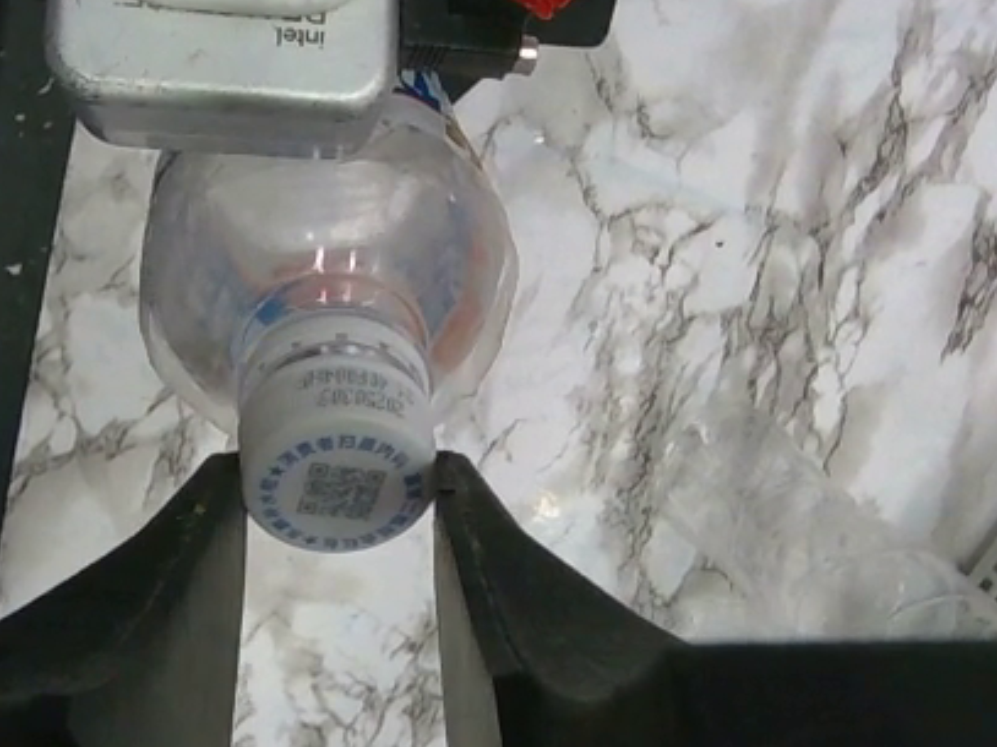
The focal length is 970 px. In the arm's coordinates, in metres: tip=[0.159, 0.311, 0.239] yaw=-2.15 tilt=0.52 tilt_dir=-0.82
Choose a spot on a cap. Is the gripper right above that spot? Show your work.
Cap: pixel (334, 415)
Where the gripper would land: (342, 472)
Error right in the image ≈ -0.002 m
Error up in the image ≈ 0.017 m
Image right, in the arm's axes = (cos(yaw), sin(yaw)) = (cos(-2.15), sin(-2.15)) = (-0.547, -0.837)
Image up, in the arm's axes = (-sin(yaw), cos(yaw)) = (0.837, -0.547)
Move = error right * image right + error up * image up = -0.002 * (-0.547, -0.837) + 0.017 * (0.837, -0.547) = (0.015, -0.008) m
New position = tip + move = (0.159, 0.311) + (0.015, -0.008) = (0.174, 0.303) m
Distance to move = sqrt(0.015^2 + (-0.008)^2) = 0.017 m
Lined up (within 0.02 m)? 0.017 < 0.02, so yes
